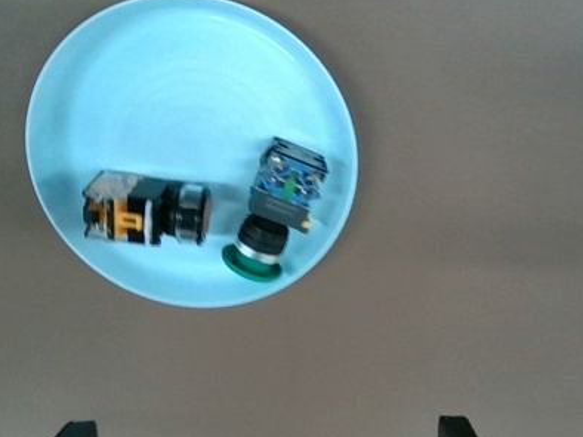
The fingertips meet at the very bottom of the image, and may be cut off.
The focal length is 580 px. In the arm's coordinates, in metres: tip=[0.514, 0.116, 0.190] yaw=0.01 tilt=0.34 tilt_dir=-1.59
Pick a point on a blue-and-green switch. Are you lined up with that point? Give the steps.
Blue-and-green switch: at (278, 206)
Where the gripper would land: (291, 196)
Gap right in the image ≈ -0.007 m
Gap up in the image ≈ -0.005 m
Image right, in the arm's axes = (cos(yaw), sin(yaw)) = (cos(0.01), sin(0.01)) = (1.000, 0.010)
Image up, in the arm's axes = (-sin(yaw), cos(yaw)) = (-0.010, 1.000)
Move = gap right × image right + gap up × image up = -0.007 × (1.000, 0.010) + (-0.005) × (-0.010, 1.000) = (-0.007, -0.005) m
Goal = tip + move = (0.514, 0.116) + (-0.007, -0.005) = (0.507, 0.111) m
Distance to move = √((-0.007)² + (-0.005)²) = 0.009 m
Lined up (within 0.02 m)? 0.009 < 0.02, so yes
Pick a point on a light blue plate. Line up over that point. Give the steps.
Light blue plate: at (172, 89)
Where the gripper would land: (291, 196)
Gap right in the image ≈ -0.065 m
Gap up in the image ≈ 0.055 m
Image right, in the arm's axes = (cos(yaw), sin(yaw)) = (cos(0.01), sin(0.01)) = (1.000, 0.010)
Image up, in the arm's axes = (-sin(yaw), cos(yaw)) = (-0.010, 1.000)
Move = gap right × image right + gap up × image up = -0.065 × (1.000, 0.010) + 0.055 × (-0.010, 1.000) = (-0.066, 0.054) m
Goal = tip + move = (0.514, 0.116) + (-0.066, 0.054) = (0.448, 0.170) m
Distance to move = √((-0.066)² + 0.054²) = 0.085 m
Lined up before moving (within 0.02 m)? 0.085 ≥ 0.02, so no
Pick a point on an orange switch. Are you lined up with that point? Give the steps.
Orange switch: at (144, 212)
Where the gripper would land: (291, 196)
Gap right in the image ≈ -0.080 m
Gap up in the image ≈ -0.004 m
Image right, in the arm's axes = (cos(yaw), sin(yaw)) = (cos(0.01), sin(0.01)) = (1.000, 0.010)
Image up, in the arm's axes = (-sin(yaw), cos(yaw)) = (-0.010, 1.000)
Move = gap right × image right + gap up × image up = -0.080 × (1.000, 0.010) + (-0.004) × (-0.010, 1.000) = (-0.080, -0.005) m
Goal = tip + move = (0.514, 0.116) + (-0.080, -0.005) = (0.434, 0.111) m
Distance to move = √((-0.080)² + (-0.005)²) = 0.080 m
Lined up (within 0.02 m)? 0.080 ≥ 0.02, so no
